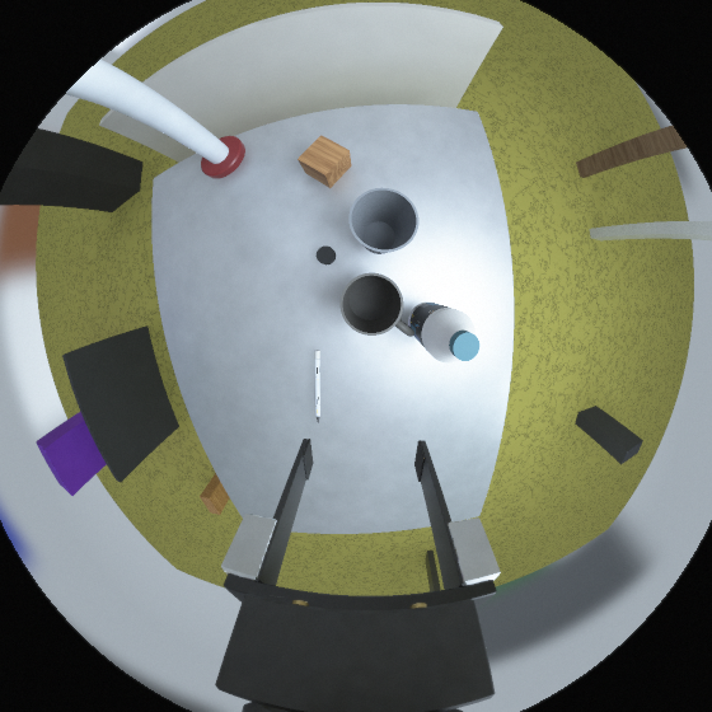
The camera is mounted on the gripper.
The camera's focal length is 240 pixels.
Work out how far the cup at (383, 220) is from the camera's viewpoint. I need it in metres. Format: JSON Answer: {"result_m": 0.329}
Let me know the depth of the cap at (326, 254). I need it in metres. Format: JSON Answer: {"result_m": 0.341}
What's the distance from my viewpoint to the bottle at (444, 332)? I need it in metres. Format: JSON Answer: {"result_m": 0.251}
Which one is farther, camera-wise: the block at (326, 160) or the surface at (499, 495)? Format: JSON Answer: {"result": "surface at (499, 495)"}
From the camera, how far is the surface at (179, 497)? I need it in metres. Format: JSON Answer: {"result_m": 1.676}
